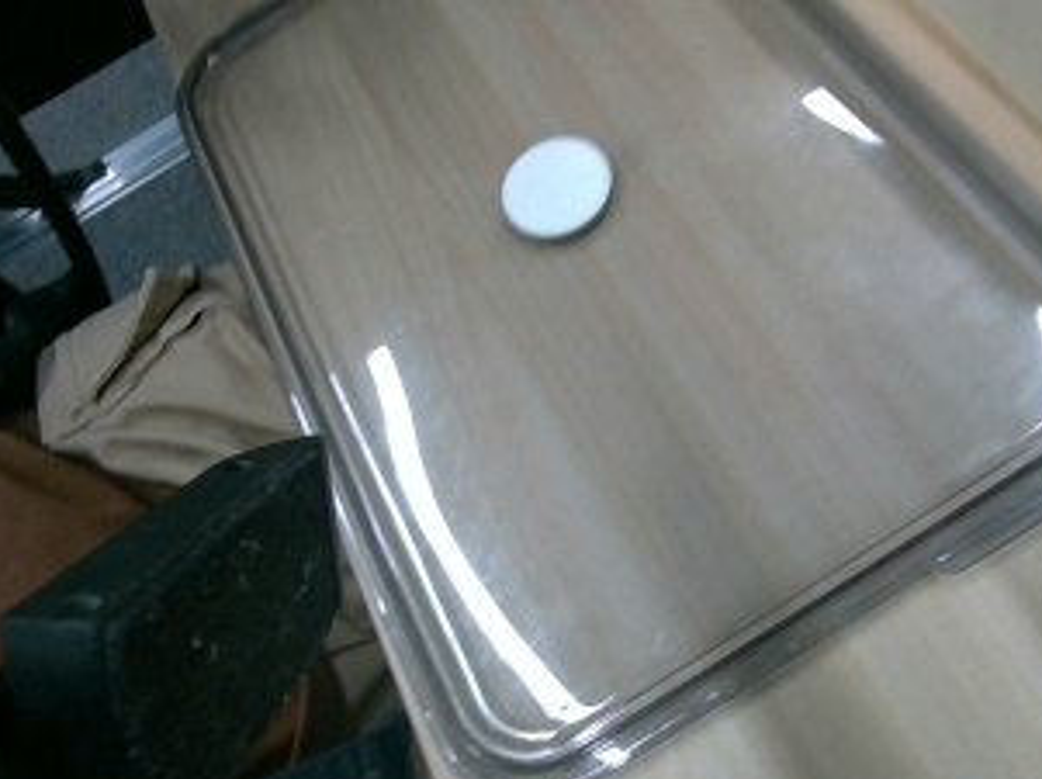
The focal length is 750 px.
Query: I'm curious how wide the white round disc near x=555, y=188 is.
Result: Probably around 36 millimeters.
Query: Which is nearer to the camera, would you say: the wooden table near x=974, y=690 or the white round disc near x=555, y=188?
Result: The wooden table, I think.
